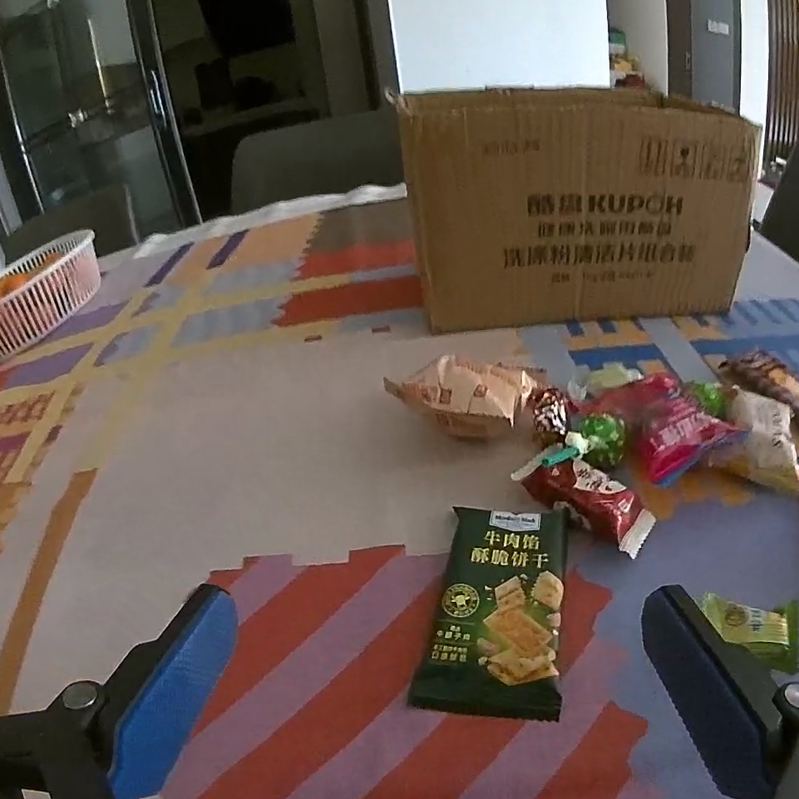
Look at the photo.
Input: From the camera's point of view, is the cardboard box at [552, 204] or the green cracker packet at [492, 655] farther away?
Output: The cardboard box.
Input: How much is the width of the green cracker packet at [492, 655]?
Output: 4.5 centimeters.
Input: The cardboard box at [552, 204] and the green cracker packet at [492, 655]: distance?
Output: 24.3 centimeters.
